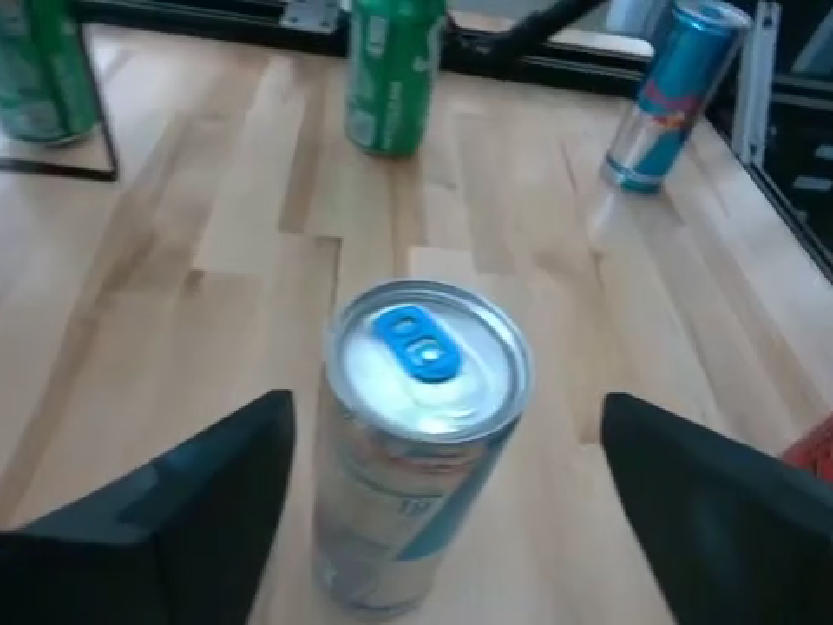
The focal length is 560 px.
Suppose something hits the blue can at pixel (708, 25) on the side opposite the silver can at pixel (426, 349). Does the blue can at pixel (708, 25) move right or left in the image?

left

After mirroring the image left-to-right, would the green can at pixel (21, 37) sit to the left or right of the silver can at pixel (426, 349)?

right

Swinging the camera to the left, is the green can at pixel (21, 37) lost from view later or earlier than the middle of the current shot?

later

